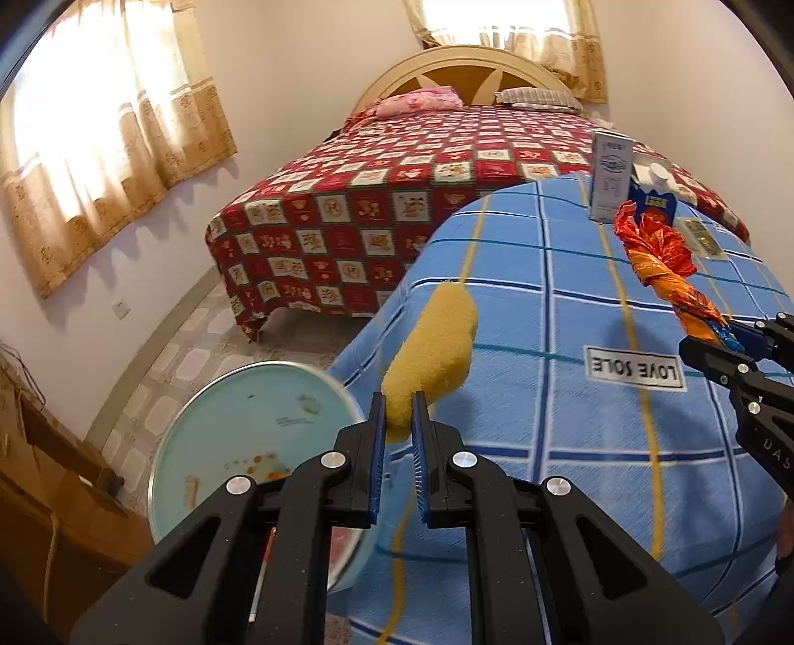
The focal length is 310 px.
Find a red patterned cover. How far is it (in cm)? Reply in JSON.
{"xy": [329, 233], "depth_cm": 77.0}
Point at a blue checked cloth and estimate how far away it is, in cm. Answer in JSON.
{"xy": [527, 408], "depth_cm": 17.2}
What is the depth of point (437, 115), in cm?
153.7
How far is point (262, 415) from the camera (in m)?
0.299
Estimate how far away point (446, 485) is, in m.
0.069
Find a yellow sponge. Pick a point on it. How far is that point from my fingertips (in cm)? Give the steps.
Where the fingertips would meet: pixel (396, 406), depth ≈ 13.1 cm
Yellow sponge: pixel (434, 359), depth ≈ 12.7 cm
Forward = object depth - fingertip depth = 12.7 - 13.1 = -0.4 cm
Right of the fingertips ≈ 1.6 cm
Down from the fingertips ≈ -2.1 cm
Total distance = sqrt(forward^2 + right^2 + down^2) = sqrt((-0.4)^2 + 1.6^2 + (-2.1)^2) = 2.7 cm
